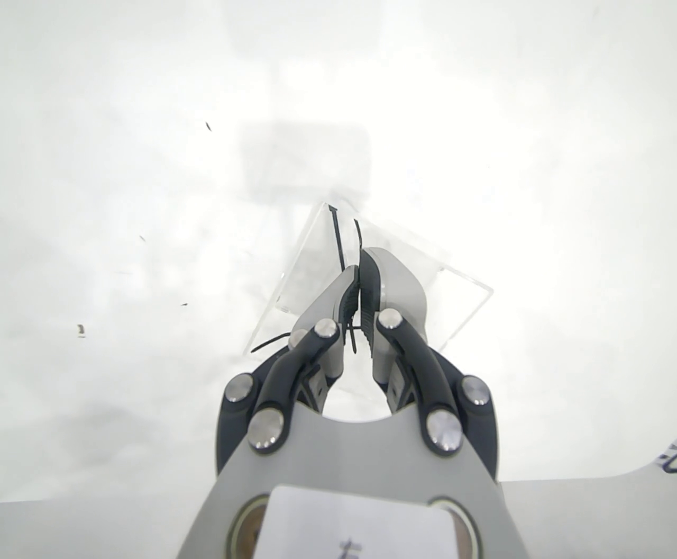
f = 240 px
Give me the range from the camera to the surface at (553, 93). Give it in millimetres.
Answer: 116
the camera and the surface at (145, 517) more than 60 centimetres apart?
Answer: No
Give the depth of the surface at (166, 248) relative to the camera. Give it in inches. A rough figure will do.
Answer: 6
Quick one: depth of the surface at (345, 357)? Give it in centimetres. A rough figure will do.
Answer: 18
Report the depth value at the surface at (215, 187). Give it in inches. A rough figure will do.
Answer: 5
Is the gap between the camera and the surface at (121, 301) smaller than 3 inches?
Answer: No
